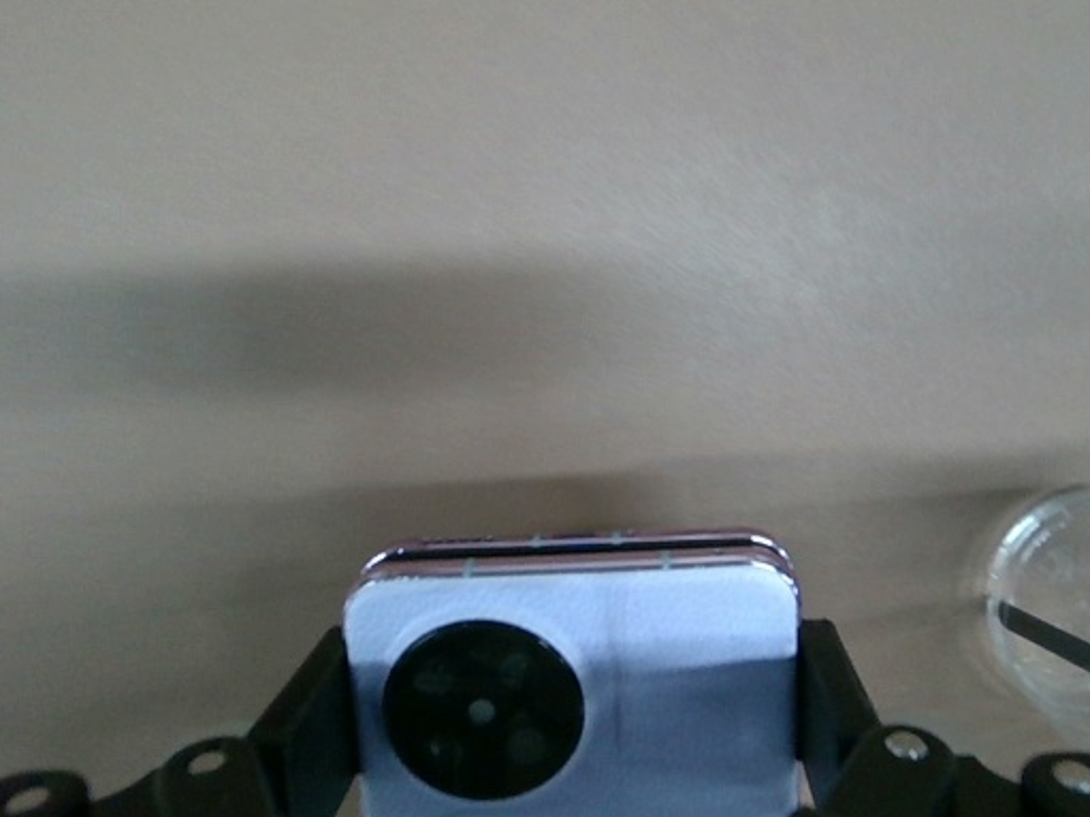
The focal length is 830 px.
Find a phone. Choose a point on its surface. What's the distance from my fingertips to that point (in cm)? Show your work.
Where the fingertips would meet: at (582, 647), depth ≈ 16.4 cm
Phone: at (572, 694), depth ≈ 12.6 cm
Forward = object depth - fingertip depth = 12.6 - 16.4 = -3.8 cm
Right of the fingertips ≈ 0.1 cm
Down from the fingertips ≈ -0.6 cm
Distance = √(forward² + right² + down²) = √((-3.8)² + 0.1² + (-0.6)²) = 3.8 cm
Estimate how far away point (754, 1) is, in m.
0.20
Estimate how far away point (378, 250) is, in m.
0.20
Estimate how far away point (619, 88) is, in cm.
20.0
